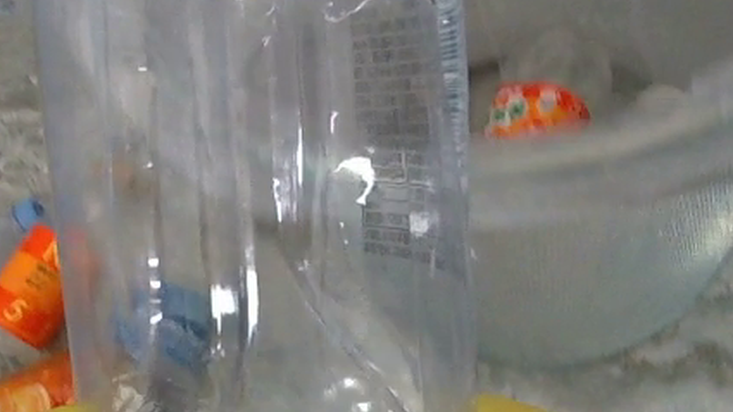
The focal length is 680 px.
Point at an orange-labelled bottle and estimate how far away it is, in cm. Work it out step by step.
Pixel: (538, 106)
Edges: (502, 82), (611, 82)
Span in pixels = 611 - 502 = 109 px
Real span ≈ 6.8 cm
Distance from the camera = focal length × real span / span in pixels = 680 × 6.8 / 109 = 42.4 cm
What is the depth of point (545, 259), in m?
0.229
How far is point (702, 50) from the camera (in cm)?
35.7
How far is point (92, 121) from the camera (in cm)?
11.1
